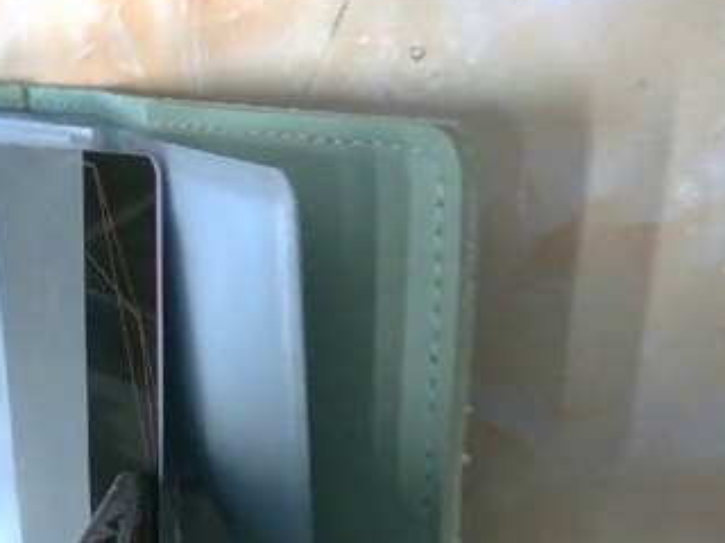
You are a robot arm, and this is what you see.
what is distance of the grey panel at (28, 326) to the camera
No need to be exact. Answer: Approx. 17 centimeters
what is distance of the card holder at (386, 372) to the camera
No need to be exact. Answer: Approx. 13 centimeters
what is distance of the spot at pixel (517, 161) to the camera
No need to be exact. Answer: Approx. 13 centimeters
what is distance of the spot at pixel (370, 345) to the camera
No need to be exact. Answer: Approx. 13 centimeters
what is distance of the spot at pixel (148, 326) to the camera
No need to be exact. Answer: Approx. 15 centimeters
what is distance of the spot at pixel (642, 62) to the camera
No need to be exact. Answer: Approx. 12 centimeters
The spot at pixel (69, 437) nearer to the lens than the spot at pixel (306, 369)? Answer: No
